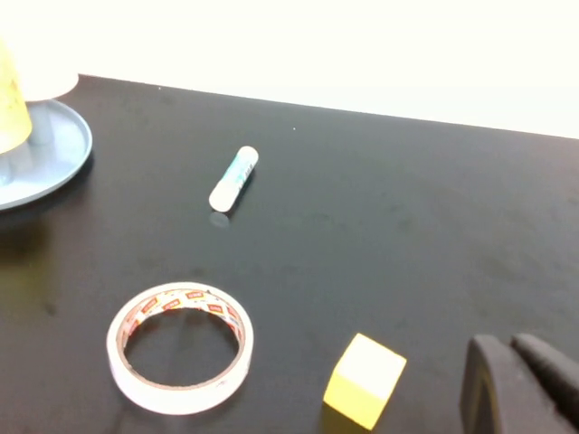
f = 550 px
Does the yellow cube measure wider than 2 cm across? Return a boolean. True
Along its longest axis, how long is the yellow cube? About 5 cm
